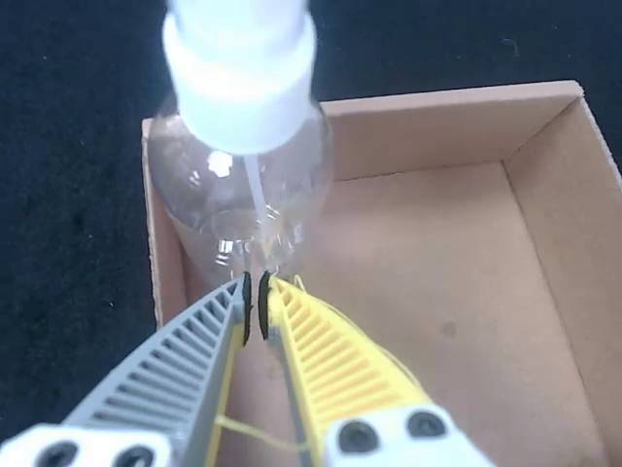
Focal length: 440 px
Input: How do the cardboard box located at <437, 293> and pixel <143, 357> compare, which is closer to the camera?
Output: pixel <143, 357>
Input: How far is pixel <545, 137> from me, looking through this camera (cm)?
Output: 18.7 cm
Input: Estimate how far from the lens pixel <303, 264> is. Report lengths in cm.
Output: 19.1 cm
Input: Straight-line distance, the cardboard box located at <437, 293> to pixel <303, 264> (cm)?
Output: 6.0 cm
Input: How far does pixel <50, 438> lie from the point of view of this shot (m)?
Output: 0.070 m
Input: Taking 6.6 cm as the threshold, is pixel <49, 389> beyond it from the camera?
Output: yes
